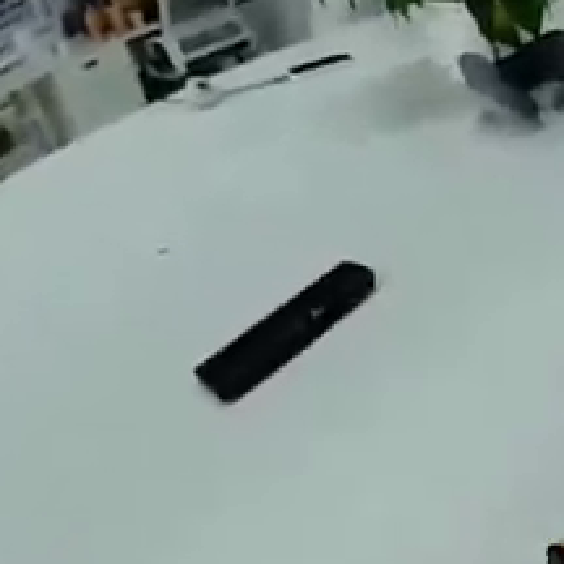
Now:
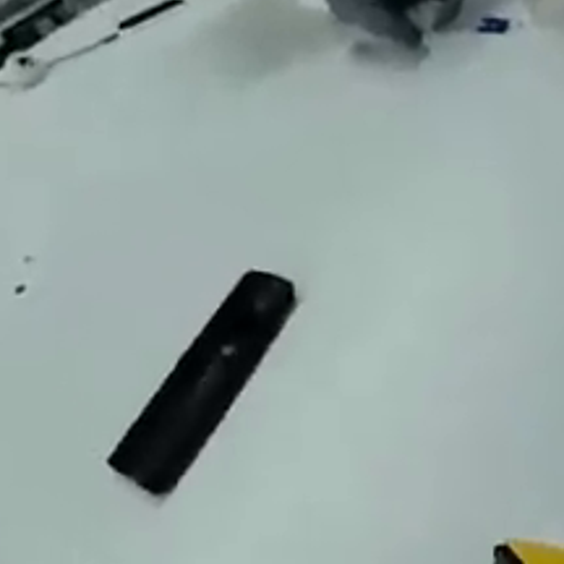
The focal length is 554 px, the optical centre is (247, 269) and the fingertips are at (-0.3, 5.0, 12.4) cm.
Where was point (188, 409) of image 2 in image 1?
[268, 347]
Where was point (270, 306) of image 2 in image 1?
[353, 288]
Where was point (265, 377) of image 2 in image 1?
[337, 336]
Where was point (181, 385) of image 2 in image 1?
[267, 330]
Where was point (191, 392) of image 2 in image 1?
[274, 336]
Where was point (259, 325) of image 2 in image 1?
[341, 299]
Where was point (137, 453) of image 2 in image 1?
[219, 370]
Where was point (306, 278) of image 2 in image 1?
[389, 273]
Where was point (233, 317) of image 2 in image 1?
[323, 291]
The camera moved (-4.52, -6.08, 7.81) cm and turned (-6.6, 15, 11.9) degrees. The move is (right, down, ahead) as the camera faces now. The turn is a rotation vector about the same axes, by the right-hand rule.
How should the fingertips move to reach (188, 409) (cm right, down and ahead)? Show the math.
Match in image 1: (268, 347)
Lens distortion: small
Without the rotation = (268, 347) rotated by (6.6, -15, -11.9) degrees = (132, 293)
Shift in y = 293 − 409 = -116 px
Pixels from centre = 293 − 269 = 24 px
Depth = (focal length × move down − pixels from centre × move ahead) ÷ shift = (554 × (-6.08) − 24 × 7.81) ÷ (-116) = (-3368.32 − 187.44) ÷ (-116) = -3555.76 ÷ (-116) = 30.7 cm
Right of the camera ≈ -3.4 cm
Down from the camera ≈ 8.0 cm
From the fingertips = (right, down, depth) − fingertips = (-3.4, 8.0, 30.7) − (-0.3, 5.0, 12.4) = (-3.1, 3.0, 18.3) cm
Would the fingertips close on that exact spot? no
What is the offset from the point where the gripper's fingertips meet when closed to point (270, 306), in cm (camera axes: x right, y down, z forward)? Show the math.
Match in image 1: (353, 288)
Lens distortion: small
Without the rotation = (353, 288) rotated by (6.6, -15, -11.9) degrees = (203, 217)
Shift in y = 217 − 306 = -89 px
Pixels from centre = 217 − 269 = -52 px
Depth = (focal length × move down − pixels from centre × move ahead) ÷ shift = (554 × (-6.08) − (-52) × 7.81) ÷ (-89) = (-3368.32 − (-406.12)) ÷ (-89) = -2962.2 ÷ (-89) = 33.3 cm
Right of the camera = (x − centre x) × depth ÷ focal length = (270 − 247) × 33.3 ÷ 554 = 1.4 cm
Down from the camera = (y − centre y) × depth ÷ focal length = (306 − 269) × 33.3 ÷ 554 = 2.2 cm
From the fingertips = (right, down, depth) − fingertips = (1.4, 2.2, 33.3) − (-0.3, 5.0, 12.4) = (1.7, -2.8, 20.9) cm
Would the fingertips close on that exact spot? no
